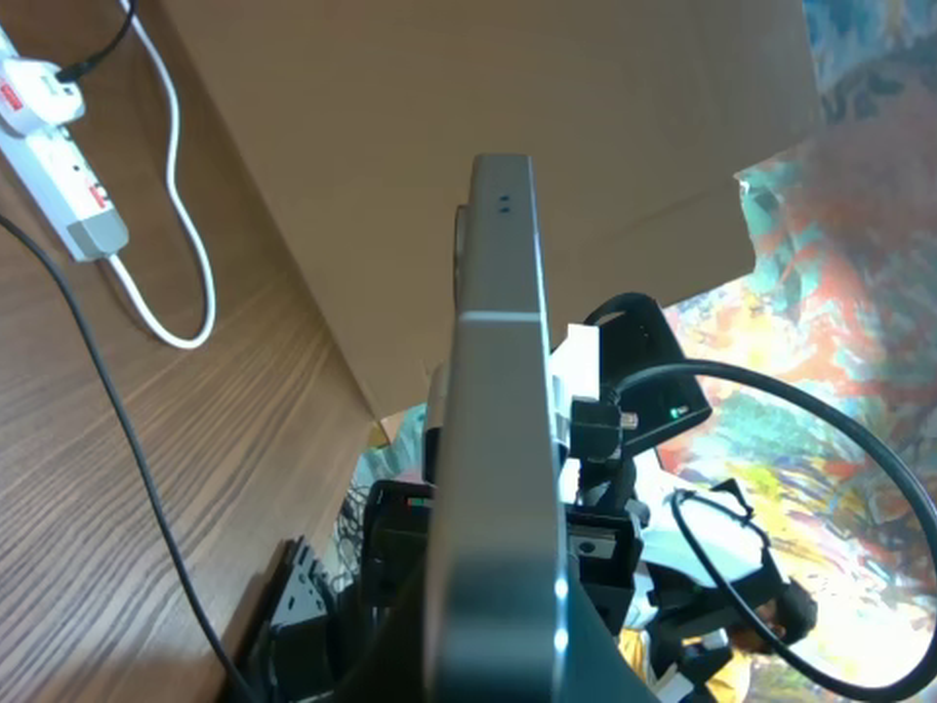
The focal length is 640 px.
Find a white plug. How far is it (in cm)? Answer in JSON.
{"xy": [36, 104], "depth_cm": 45.8}
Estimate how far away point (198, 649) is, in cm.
49.3
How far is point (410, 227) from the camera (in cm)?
93.6
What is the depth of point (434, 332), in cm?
100.2
